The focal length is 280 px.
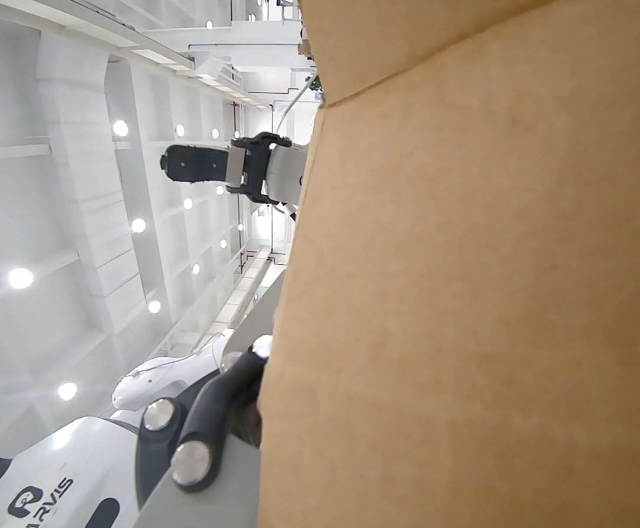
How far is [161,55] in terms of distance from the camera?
11.947ft

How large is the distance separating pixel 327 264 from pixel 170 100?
5.758 metres

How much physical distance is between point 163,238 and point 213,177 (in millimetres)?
5101

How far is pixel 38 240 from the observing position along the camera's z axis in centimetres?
318.9

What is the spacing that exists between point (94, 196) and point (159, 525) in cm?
474.7

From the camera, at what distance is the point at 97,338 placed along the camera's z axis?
12.302 feet

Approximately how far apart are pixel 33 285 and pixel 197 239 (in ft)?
8.846

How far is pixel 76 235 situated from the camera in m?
3.577

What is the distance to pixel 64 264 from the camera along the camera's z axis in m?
3.463

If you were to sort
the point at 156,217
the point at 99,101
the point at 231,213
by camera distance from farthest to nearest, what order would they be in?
the point at 231,213 → the point at 156,217 → the point at 99,101

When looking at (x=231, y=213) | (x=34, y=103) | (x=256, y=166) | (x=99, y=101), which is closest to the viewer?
(x=256, y=166)

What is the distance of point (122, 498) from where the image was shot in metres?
0.290

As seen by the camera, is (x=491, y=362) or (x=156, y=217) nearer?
(x=491, y=362)

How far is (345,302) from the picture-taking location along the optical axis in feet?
0.198

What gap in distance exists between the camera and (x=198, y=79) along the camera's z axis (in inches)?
187.08

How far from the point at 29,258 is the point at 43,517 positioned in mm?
4270

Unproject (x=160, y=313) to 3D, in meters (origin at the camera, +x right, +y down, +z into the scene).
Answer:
(-2.707, 0.843, 4.702)

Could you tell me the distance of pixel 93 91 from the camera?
11.173 feet

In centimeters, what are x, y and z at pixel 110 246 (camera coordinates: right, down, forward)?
(-297.9, -24.5, 389.2)

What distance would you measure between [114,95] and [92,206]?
1.614m

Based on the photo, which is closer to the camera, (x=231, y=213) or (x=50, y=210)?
(x=50, y=210)

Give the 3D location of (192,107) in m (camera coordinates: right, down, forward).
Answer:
(-2.297, -2.845, 5.012)

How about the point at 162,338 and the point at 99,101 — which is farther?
the point at 162,338
